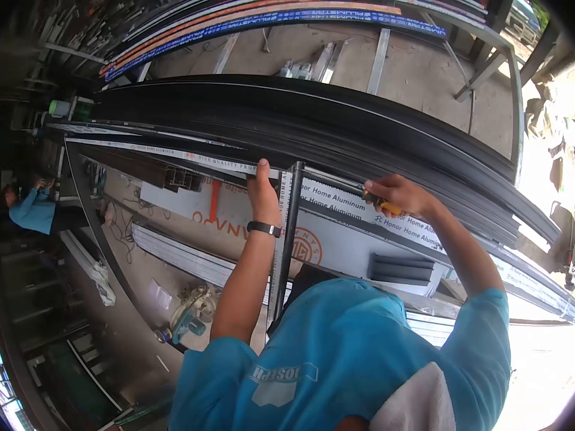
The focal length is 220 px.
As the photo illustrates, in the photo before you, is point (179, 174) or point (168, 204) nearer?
point (179, 174)

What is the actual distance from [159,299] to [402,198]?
2211 mm

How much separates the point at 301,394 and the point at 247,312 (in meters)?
0.213

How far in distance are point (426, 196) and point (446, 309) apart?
0.483 metres

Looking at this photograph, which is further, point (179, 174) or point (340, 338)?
point (179, 174)

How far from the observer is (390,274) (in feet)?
1.893

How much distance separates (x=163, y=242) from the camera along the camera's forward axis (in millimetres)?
1681

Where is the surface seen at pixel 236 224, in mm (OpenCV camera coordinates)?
(-171, 29, 735)

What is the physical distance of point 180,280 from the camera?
176.5 centimetres

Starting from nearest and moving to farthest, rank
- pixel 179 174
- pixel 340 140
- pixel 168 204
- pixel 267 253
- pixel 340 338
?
1. pixel 340 338
2. pixel 267 253
3. pixel 340 140
4. pixel 179 174
5. pixel 168 204

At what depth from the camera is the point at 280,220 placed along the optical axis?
0.465m

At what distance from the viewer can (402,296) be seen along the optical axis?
576 millimetres

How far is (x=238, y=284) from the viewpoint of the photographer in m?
0.383

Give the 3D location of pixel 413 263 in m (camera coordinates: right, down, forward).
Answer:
(0.359, 0.135, 0.547)

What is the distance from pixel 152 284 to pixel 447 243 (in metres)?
2.289

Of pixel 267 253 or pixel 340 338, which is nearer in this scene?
pixel 340 338

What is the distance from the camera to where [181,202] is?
0.779m

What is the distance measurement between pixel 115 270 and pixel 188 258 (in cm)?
64.3

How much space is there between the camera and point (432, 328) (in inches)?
41.97

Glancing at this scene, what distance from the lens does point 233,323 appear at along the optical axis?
35.1 cm

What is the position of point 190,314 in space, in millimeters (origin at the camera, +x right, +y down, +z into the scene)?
(-680, 693, 1331)

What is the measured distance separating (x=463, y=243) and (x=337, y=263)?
16.15 inches

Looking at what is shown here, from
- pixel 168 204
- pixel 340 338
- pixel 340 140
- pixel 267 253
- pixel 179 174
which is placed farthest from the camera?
pixel 168 204
